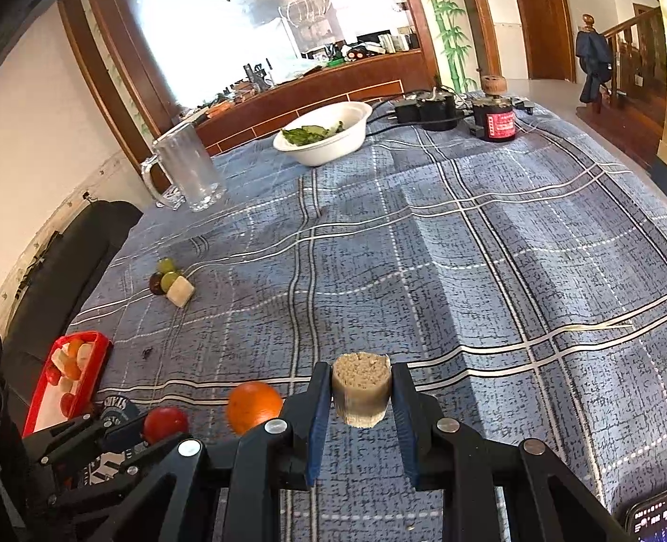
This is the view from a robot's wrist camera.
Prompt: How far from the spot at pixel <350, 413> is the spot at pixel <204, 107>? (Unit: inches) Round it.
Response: I get 59 in.

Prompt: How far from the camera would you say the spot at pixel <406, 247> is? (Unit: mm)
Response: I'd say 221 mm.

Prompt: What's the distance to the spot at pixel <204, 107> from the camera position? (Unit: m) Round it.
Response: Looks like 1.15 m.

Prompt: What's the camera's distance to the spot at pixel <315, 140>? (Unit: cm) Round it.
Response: It's 39 cm away.

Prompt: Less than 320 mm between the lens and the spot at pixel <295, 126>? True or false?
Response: False.

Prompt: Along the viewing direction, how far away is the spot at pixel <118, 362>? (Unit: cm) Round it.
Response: About 27 cm.

